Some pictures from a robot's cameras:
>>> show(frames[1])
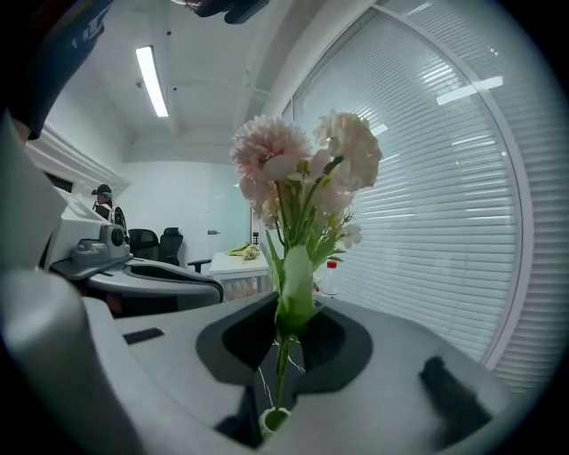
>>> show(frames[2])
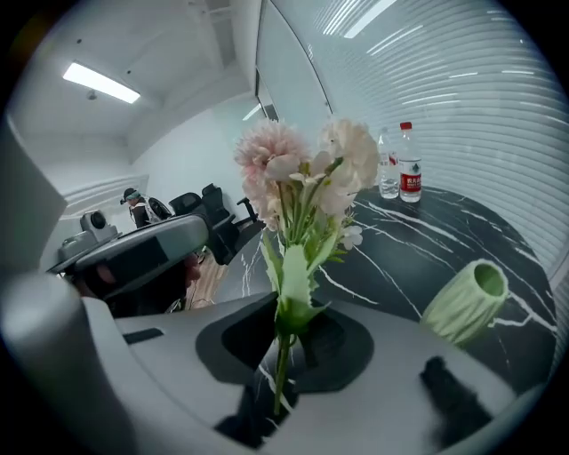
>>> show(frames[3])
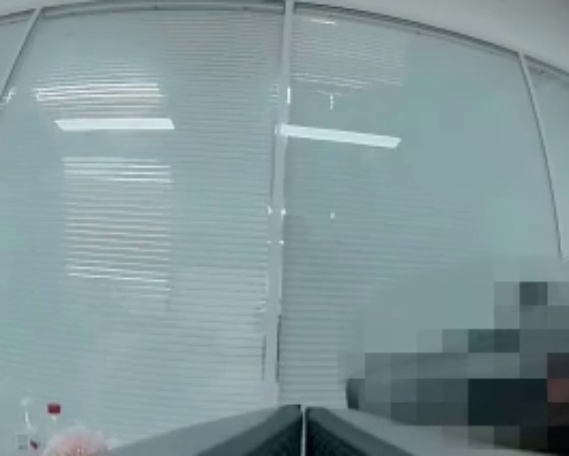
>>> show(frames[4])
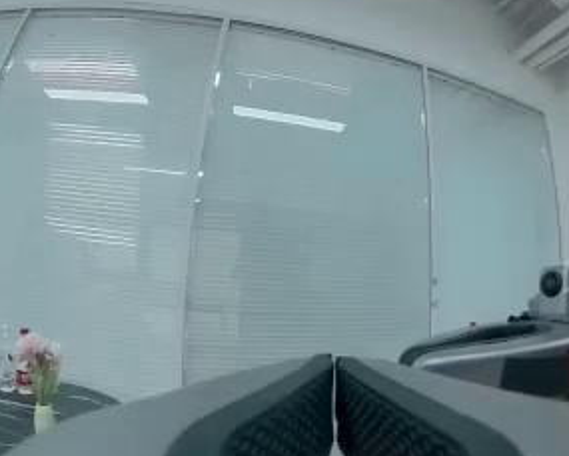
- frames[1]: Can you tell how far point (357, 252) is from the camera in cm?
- 54.5 cm
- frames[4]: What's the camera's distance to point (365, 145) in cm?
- 135.0 cm
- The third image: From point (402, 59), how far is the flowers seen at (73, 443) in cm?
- 150.1 cm
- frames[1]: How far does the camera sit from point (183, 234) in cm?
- 231.0 cm
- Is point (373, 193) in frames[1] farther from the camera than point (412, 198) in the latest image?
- no
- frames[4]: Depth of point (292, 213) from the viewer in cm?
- 126.3 cm
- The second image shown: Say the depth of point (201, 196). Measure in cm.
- 254.4 cm
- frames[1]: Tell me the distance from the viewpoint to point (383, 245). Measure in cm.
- 43.7 cm
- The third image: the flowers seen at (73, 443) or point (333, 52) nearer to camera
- the flowers seen at (73, 443)
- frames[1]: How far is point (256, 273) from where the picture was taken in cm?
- 105.0 cm
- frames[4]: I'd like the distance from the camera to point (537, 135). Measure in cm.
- 157.5 cm
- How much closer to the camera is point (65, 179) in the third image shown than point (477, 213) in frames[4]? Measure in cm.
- 43.2 cm
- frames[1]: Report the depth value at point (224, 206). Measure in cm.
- 267.7 cm
